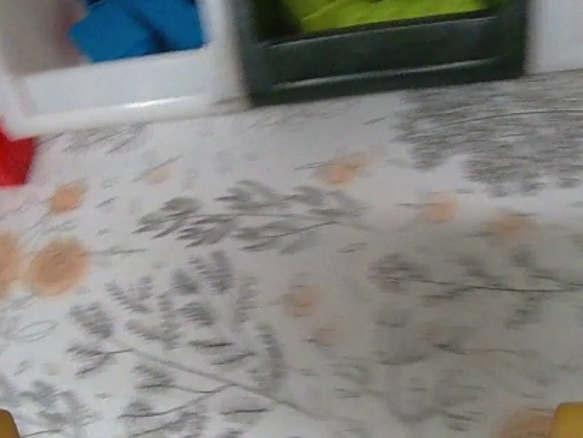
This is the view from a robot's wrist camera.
(1) Imagine someone sliding the black tray near x=479, y=45 over to the blue lego near x=109, y=34. Right or left, in the image?
Solution: left
(2) Would a person carrying the black tray near x=479, y=45 over to the white tray near x=17, y=3 have to move it toward the right or the left side of the photo?
Solution: left
(3) Based on this camera view, which vertical direction (down or up) decreases the gripper's distance from the white tray near x=17, y=3?
Solution: up
